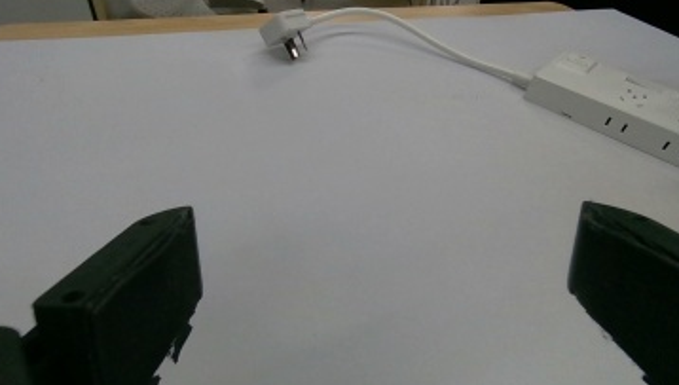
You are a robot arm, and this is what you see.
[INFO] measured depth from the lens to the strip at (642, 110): 32.6cm.
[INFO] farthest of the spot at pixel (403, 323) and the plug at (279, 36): The plug at (279, 36).
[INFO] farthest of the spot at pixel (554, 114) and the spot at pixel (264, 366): The spot at pixel (554, 114).
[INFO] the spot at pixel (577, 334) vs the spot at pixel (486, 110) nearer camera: The spot at pixel (577, 334).
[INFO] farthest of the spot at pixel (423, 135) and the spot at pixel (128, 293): The spot at pixel (423, 135).
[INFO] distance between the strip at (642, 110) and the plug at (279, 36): 30.3cm.
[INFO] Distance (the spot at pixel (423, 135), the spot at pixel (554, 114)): 13.4cm.
